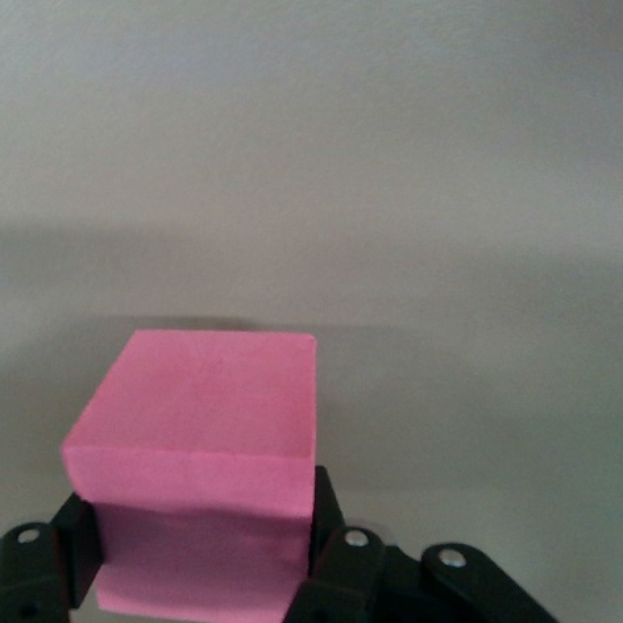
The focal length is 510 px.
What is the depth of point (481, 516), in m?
0.26
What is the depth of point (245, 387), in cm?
13.7
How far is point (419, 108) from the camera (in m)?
0.19
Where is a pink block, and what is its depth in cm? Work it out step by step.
Location: (189, 451)
Edge pixels: (68, 475), (312, 477)
Size in pixels = √((312 − 68)² + (477 − 475)²) = 244 px
True size ≈ 5.8 cm
Distance from the camera = focal length × true size / size in pixels = 510 × 5.8 / 244 = 12.1 cm
